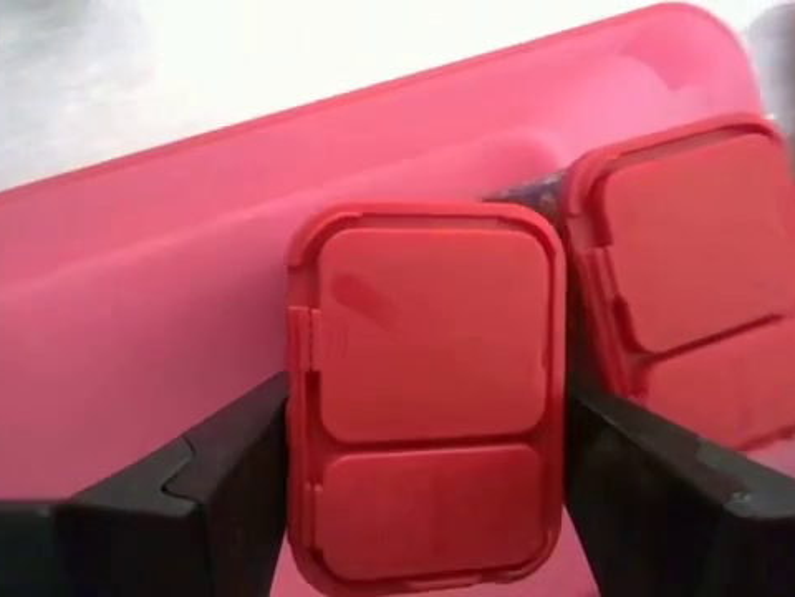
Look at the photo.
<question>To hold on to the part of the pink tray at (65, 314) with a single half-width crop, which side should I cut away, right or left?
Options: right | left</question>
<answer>right</answer>
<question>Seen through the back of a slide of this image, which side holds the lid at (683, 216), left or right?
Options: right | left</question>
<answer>left</answer>
